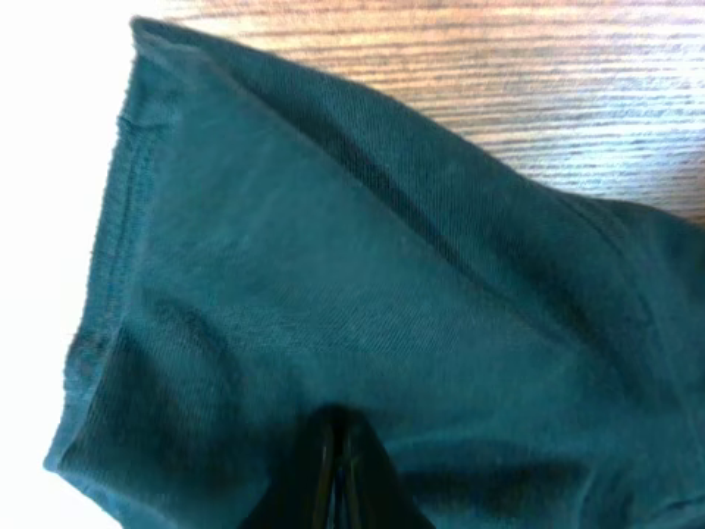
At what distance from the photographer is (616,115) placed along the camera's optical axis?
131 millimetres

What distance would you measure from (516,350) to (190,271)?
0.085 m

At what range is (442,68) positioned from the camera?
0.399 ft

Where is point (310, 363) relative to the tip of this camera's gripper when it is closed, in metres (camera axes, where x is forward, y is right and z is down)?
(0.026, -0.008, -0.009)

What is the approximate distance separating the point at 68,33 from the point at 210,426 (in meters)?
0.099

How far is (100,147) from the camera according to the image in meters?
0.114

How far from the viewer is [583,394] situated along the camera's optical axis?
131 millimetres

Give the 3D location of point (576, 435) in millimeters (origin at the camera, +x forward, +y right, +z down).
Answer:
(133, 62, 48)

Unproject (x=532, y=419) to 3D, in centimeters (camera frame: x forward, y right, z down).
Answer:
(13.0, 4.9, 4.2)

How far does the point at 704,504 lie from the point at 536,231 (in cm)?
10.1

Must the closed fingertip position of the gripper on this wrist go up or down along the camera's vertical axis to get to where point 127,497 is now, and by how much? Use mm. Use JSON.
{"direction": "down", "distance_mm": 23}

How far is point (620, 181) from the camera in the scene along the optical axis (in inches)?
5.32

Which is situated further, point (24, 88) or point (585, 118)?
point (585, 118)

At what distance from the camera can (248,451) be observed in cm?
12.0

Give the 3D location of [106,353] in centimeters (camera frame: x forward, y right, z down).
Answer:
(11.8, -6.2, 2.2)

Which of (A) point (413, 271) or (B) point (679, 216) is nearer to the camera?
(A) point (413, 271)

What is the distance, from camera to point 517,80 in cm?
12.5

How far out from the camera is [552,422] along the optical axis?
13.1 cm

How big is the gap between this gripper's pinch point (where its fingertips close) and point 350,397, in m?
0.028

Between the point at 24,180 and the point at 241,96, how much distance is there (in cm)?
5.7

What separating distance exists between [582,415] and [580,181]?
6.5 cm

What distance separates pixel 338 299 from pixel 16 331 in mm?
83

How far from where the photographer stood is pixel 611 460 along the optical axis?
13.7 centimetres

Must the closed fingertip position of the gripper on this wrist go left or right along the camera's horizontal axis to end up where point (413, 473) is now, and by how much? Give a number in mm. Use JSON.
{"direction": "right", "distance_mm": 19}

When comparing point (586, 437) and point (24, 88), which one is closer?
point (24, 88)
